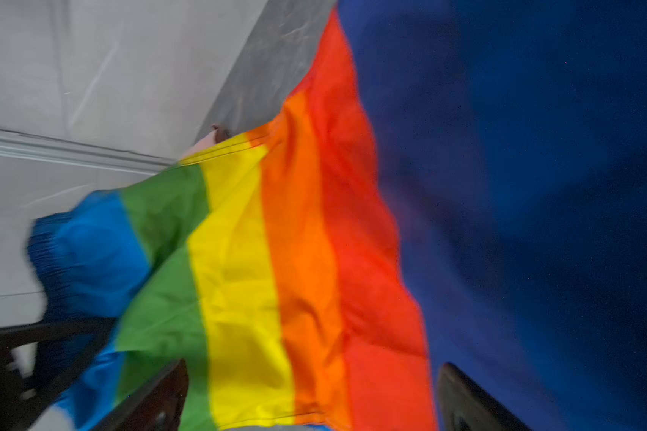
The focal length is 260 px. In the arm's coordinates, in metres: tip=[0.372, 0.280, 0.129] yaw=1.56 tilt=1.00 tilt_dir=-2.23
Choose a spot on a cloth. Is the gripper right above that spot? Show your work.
Cloth: pixel (293, 226)
Going straight down, the gripper lands at: (439, 319)
Gap right in the picture ≈ -0.111 m
Gap up in the picture ≈ 0.059 m
Picture right, in the arm's axes = (cos(yaw), sin(yaw)) = (cos(1.56), sin(1.56)) = (0.011, 1.000)
Picture up, in the arm's axes = (-sin(yaw), cos(yaw)) = (-1.000, 0.011)
Move = gap right × picture right + gap up × picture up = -0.111 × (0.011, 1.000) + 0.059 × (-1.000, 0.011) = (-0.060, -0.110) m
New position = tip + move = (0.372, 0.280) + (-0.060, -0.110) = (0.312, 0.170) m
Length of the move = √((-0.060)² + (-0.110)²) = 0.125 m
Lined up (within 0.02 m)? 0.125 ≥ 0.02, so no
